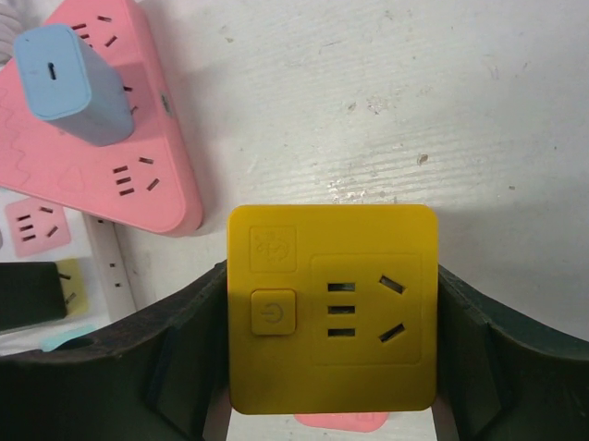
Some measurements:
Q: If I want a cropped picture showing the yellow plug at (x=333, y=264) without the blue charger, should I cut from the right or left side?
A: Left
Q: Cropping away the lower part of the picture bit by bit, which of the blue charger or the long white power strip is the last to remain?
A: The blue charger
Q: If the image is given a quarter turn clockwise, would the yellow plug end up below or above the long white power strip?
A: Below
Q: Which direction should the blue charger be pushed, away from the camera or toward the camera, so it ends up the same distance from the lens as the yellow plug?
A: Toward the camera
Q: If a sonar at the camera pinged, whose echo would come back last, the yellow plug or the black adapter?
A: The black adapter
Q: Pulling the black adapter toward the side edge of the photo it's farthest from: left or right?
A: Right
